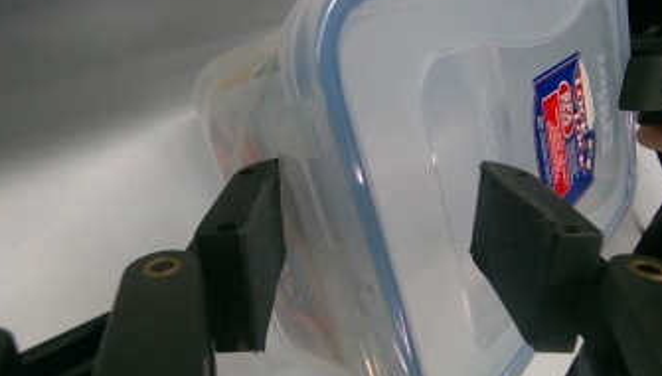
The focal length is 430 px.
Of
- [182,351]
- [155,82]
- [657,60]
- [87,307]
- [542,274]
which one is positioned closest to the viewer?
[182,351]

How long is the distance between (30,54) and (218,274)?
4.17 inches

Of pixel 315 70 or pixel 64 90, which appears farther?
pixel 64 90

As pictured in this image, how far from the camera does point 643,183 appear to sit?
38.2 centimetres

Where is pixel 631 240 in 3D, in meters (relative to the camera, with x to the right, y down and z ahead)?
(0.251, 0.044, 0.342)

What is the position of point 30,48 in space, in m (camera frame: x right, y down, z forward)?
(-0.089, -0.041, 0.133)

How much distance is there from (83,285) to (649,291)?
0.137 metres

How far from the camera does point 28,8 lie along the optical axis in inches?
5.30

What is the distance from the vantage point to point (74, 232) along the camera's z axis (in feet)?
0.421

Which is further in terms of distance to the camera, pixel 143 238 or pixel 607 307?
pixel 143 238

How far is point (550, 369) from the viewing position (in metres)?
0.244

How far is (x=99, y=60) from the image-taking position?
143 millimetres

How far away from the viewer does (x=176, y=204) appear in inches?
5.80

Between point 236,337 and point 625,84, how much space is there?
0.206 metres

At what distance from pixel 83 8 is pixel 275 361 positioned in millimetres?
135

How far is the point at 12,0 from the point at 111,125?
0.043 metres

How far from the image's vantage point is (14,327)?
11.6 cm

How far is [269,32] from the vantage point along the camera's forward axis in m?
0.184

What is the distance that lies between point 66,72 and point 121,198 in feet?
0.138

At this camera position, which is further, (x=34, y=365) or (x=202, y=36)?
(x=202, y=36)

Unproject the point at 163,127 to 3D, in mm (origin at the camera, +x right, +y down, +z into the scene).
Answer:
(-57, -20, 150)

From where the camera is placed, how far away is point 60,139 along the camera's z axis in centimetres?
13.2

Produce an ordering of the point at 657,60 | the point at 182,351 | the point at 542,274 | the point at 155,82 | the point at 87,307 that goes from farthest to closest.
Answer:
1. the point at 657,60
2. the point at 155,82
3. the point at 87,307
4. the point at 542,274
5. the point at 182,351
